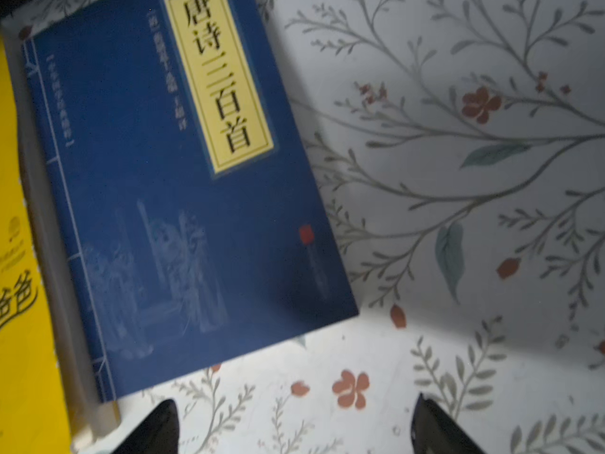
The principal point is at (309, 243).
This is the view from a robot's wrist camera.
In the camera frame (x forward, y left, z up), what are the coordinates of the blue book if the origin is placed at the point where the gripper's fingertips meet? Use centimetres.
[5.3, 4.5, 3.9]

